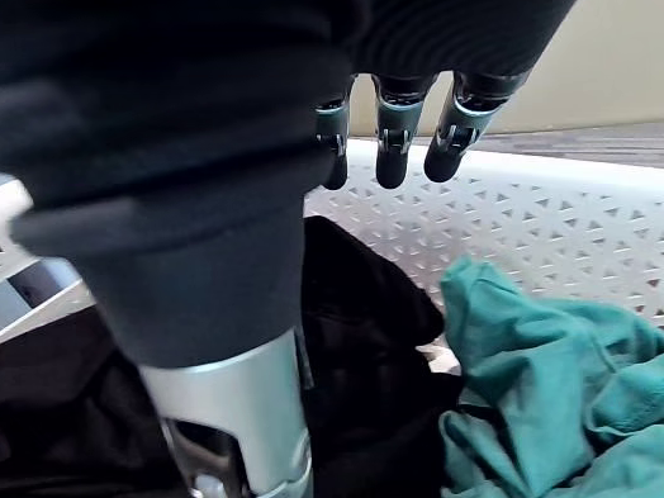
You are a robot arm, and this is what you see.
In this picture, how far from the camera is the spot at 499,249 in inches? Tell me briefly.
Answer:
8.1 inches or so.
The spot at 663,184 or the spot at 586,261, farther from camera? Answer in a sentence.
Answer:
The spot at 586,261 is the more distant one.
Work out how far the spot at 601,213 is from the camera's viewpoint. Report lengths in inches. Tell me briefly.
Answer:
About 6.8 inches from the camera.
Does the camera see the spot at 268,155 at a greater distance than the spot at 636,352? Yes or no?
Answer:
no
Say the depth of the spot at 496,371. Report lengths in inches. Answer in a sentence.
Answer:
It's 7.0 inches away.
Length of the straight line joining the spot at 636,352 and the spot at 496,371 in inches? Tell me briefly.
Answer:
Roughly 2.4 inches in a straight line.
